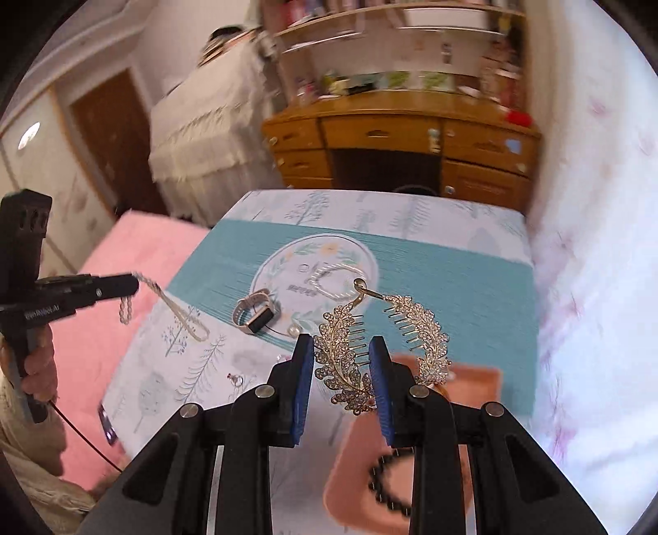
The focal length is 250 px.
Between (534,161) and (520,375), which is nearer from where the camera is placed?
(520,375)

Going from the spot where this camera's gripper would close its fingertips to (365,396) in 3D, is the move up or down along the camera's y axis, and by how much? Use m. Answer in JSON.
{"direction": "down", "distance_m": 0.020}

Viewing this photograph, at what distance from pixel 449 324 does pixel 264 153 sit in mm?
1314

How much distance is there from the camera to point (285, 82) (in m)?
1.03

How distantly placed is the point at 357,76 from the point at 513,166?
1.03 meters

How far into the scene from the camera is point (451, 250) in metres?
0.37

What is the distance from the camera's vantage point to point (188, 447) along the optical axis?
0.05m

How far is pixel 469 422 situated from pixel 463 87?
141.6 cm

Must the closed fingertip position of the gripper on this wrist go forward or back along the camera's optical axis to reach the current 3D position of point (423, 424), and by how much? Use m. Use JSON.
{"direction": "back", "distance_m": 0.065}

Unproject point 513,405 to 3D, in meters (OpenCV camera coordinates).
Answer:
(0.195, 0.138, 0.208)

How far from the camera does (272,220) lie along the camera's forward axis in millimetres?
517

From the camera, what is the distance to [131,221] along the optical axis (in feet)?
3.89

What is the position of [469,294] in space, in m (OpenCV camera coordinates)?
(0.178, 0.016, 0.312)

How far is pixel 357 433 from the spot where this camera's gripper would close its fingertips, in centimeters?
14.1

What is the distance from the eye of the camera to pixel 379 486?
18.4cm

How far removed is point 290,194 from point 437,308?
1.420ft

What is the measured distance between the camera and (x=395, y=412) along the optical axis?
7.2 centimetres

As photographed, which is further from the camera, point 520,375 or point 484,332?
point 484,332

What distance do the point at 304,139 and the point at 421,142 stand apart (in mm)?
529

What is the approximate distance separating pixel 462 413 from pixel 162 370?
0.45 meters

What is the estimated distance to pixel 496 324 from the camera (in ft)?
0.90

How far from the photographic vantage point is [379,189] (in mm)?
1061

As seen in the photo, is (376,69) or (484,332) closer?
(484,332)

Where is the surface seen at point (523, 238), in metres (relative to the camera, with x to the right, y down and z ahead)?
(0.322, -0.078, 0.349)

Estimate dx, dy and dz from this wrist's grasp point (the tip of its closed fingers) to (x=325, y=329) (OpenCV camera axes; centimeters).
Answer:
(-0.8, -1.2, 0.0)

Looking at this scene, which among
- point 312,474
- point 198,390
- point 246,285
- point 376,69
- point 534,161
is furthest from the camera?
point 376,69

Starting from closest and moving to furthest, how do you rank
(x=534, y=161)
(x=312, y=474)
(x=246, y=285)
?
(x=312, y=474)
(x=246, y=285)
(x=534, y=161)
